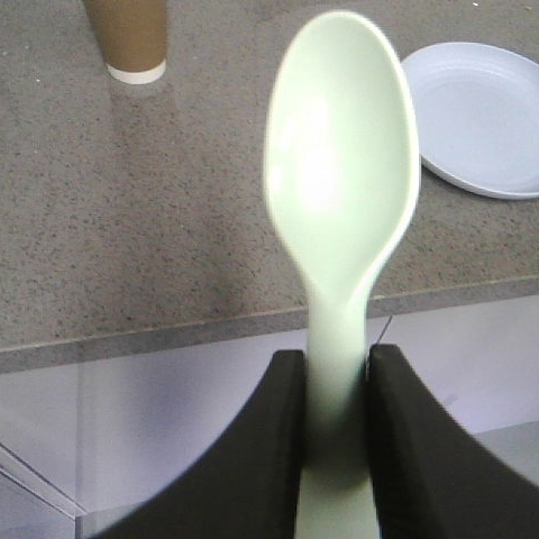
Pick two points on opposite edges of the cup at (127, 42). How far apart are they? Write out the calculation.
Actual size ~ 6.2 cm
Edge pixels: (98, 42), (166, 42)
Apparent size = 166 - 98 = 68 px
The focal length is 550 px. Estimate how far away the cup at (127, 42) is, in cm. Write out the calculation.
Distance from the camera = focal length * actual size / apparent size = 550 * 6.2 / 68 = 50.1 cm
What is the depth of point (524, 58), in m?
0.642
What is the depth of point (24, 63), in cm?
55.5
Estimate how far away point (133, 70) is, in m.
0.547
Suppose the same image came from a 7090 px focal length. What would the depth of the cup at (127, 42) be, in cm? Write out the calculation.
Distance from the camera = focal length * actual size / apparent size = 7090 * 6.2 / 68 = 646.4 cm
